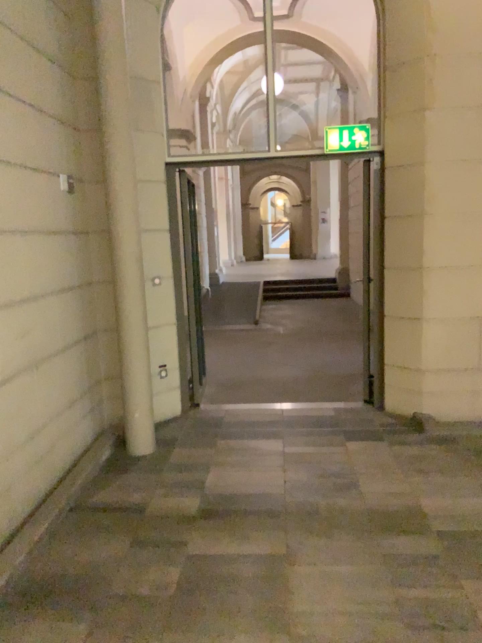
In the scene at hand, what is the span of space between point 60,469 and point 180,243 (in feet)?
6.97

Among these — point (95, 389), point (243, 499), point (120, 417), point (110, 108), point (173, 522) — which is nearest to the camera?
point (173, 522)

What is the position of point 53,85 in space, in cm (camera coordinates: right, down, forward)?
(-125, -153, 358)

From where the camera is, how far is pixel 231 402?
16.2 ft

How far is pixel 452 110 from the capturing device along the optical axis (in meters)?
3.99

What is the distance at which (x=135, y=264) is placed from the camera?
3.71 m

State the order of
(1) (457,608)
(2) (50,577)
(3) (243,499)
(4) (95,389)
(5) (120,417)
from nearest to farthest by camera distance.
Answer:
(1) (457,608) → (2) (50,577) → (3) (243,499) → (4) (95,389) → (5) (120,417)

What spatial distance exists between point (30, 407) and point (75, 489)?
60 centimetres

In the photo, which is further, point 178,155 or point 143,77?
point 178,155

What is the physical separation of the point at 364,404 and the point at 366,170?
1997mm

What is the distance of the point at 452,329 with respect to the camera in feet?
13.8

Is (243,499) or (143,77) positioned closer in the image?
(243,499)

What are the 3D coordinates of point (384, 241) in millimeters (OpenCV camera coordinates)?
(1167, -593, 4348)

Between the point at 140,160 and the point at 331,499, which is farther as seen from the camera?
the point at 140,160

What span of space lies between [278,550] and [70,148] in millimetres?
2991

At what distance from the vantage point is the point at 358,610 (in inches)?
86.5

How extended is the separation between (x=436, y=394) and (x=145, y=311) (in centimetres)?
240

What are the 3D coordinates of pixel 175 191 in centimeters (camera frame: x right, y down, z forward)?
(-55, -105, 457)

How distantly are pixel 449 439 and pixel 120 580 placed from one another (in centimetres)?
251

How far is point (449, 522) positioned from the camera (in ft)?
9.22

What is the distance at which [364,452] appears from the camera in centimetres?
374

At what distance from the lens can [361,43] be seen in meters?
4.54

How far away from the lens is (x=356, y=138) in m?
4.43
